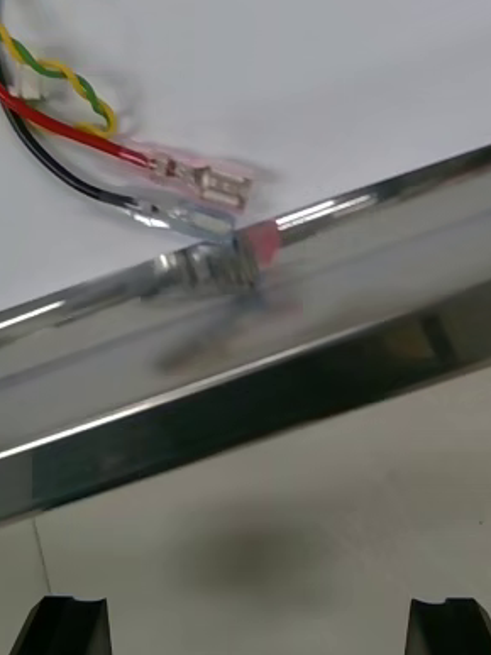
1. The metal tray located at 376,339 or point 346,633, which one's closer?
the metal tray located at 376,339
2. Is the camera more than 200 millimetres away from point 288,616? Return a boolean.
false
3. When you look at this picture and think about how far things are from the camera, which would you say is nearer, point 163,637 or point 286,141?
point 286,141
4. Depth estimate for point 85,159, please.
113 millimetres
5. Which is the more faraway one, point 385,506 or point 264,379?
point 385,506
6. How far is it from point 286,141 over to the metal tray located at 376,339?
41 millimetres
